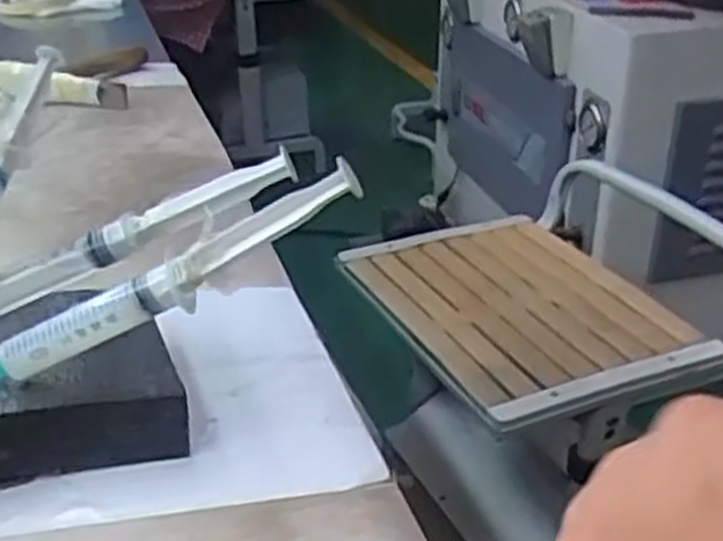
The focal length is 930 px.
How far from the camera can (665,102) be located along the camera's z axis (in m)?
1.412

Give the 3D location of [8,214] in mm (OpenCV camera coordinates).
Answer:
(-216, -34, 571)

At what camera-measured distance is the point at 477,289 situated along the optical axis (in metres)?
1.065

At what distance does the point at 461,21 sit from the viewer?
6.186ft

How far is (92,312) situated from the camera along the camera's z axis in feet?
1.143

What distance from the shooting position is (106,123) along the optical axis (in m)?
0.748

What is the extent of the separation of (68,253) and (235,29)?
2.191 meters

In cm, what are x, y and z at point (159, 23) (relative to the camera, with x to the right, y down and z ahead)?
(-51.1, -62.2, 237.7)

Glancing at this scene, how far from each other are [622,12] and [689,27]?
15.4 centimetres

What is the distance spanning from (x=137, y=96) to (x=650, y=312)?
1.989 ft

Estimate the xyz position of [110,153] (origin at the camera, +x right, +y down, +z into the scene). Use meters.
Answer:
(-0.183, -0.085, 0.684)

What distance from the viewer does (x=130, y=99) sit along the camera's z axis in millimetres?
789

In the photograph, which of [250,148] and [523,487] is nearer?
[523,487]

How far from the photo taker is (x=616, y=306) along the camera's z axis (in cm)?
105.6

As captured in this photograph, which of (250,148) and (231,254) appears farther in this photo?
(250,148)

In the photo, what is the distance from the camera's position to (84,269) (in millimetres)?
402

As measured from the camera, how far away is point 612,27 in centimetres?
149.7

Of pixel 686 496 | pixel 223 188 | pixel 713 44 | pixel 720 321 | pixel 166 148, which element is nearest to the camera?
pixel 686 496

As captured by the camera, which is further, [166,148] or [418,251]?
[418,251]

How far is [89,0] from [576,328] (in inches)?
28.70

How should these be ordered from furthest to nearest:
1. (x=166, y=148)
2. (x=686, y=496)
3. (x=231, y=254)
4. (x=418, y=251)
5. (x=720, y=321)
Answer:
(x=720, y=321), (x=418, y=251), (x=166, y=148), (x=231, y=254), (x=686, y=496)

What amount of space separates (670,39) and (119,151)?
0.959 meters

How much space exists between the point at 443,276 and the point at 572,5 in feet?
2.214
